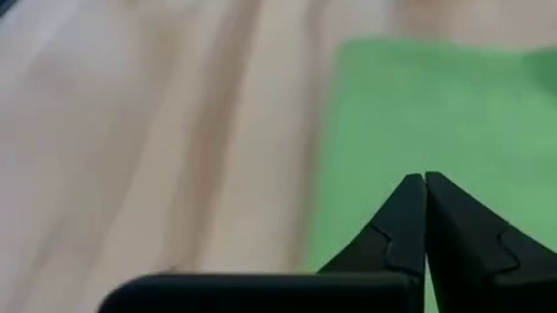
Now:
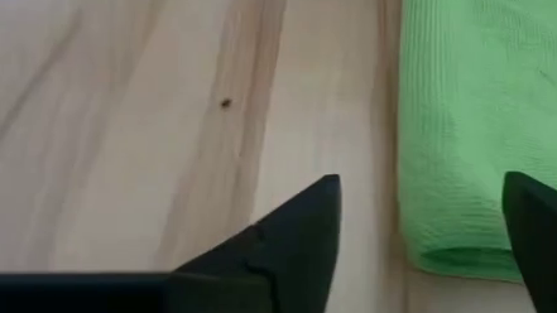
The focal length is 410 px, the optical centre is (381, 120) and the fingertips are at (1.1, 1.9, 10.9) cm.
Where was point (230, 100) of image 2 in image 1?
[173, 267]
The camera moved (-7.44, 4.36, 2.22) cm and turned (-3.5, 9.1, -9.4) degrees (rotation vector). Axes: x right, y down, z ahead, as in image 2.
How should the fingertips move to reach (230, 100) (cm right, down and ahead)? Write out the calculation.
Match in image 1: (173, 267)
Lens distortion: small
Corrected for the turn = (173, 267) rotated by (3.5, -9.1, 9.4) degrees = (66, 209)
Parallax in x = 66 - 230 = -164 px
Pixels from centre = 66 - 381 = -315 px
Depth = (focal length * move right - pixels from centre * move ahead) / parallax = (410 * (-7.44) - (-315) * 2.22) / (-164) = (-3050.4 - (-699.3)) / (-164) = -2351.1 / (-164) = 14.3 cm
Right of the camera = (x - centre x) * depth / focal length = (230 - 381) * 14.3 / 410 = -5.3 cm
Down from the camera = (y - centre y) * depth / focal length = (100 - 120) * 14.3 / 410 = -0.7 cm
Offset = (right, down, depth) - fingertips = (-5.3, -0.7, 14.3) - (1.1, 1.9, 10.9) = (-6.4, -2.6, 3.4) cm
If I closed now, would that point be between the fingertips? no
